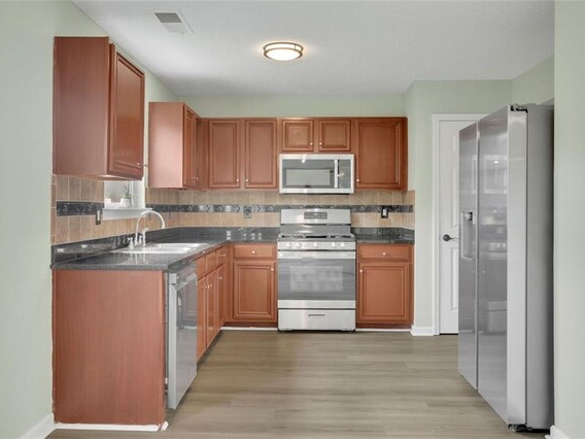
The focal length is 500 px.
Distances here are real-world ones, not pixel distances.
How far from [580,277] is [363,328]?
284 cm

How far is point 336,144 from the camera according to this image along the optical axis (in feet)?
17.0

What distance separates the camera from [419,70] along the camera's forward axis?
442 centimetres

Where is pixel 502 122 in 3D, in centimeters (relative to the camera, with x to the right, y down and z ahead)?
(115, -54, 275)

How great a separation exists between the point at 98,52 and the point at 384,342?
333 centimetres

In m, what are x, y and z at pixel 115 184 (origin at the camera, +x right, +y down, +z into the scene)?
(-1.33, -0.26, 3.76)

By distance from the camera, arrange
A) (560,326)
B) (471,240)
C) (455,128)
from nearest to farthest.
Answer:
(560,326), (471,240), (455,128)

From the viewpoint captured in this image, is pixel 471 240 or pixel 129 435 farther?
pixel 471 240

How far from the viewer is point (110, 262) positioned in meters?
2.80

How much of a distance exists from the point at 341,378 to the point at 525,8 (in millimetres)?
2692

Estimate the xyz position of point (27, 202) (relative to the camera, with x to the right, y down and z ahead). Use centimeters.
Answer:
(-131, -8, 247)

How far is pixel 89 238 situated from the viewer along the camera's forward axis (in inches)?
126

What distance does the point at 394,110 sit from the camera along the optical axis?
5355mm

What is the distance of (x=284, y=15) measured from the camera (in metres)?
3.17

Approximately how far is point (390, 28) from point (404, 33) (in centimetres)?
15

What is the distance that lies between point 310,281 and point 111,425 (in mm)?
2545

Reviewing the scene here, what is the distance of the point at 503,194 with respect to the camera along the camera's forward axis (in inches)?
108

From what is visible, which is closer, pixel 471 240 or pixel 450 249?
pixel 471 240

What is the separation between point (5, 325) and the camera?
2297 mm

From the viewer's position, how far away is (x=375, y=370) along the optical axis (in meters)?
3.72

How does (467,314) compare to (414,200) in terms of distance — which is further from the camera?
(414,200)

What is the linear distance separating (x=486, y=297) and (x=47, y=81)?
2758mm

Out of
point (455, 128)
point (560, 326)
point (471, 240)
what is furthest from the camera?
point (455, 128)
